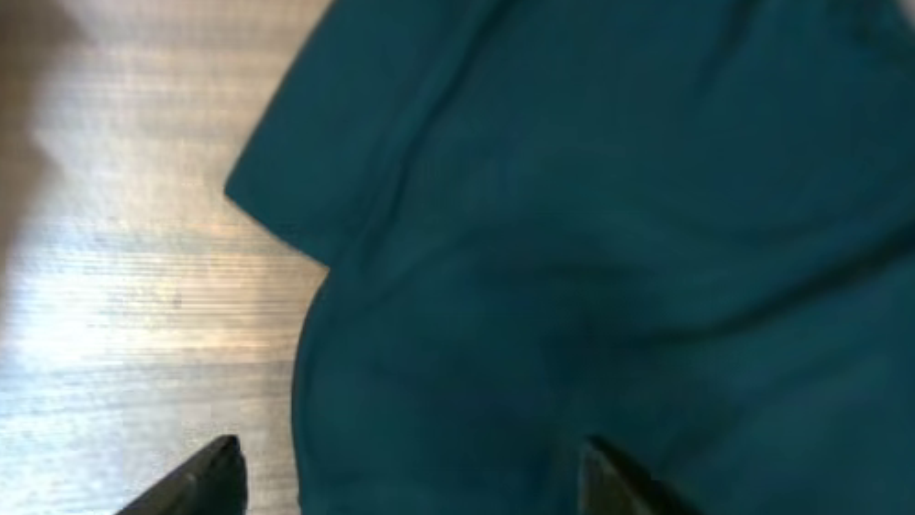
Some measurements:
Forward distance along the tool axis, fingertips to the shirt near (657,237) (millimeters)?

222 mm

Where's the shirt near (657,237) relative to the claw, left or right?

right

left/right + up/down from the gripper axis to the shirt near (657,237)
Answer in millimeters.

130 mm right, 61 mm down

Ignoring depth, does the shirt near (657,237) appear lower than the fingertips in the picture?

no

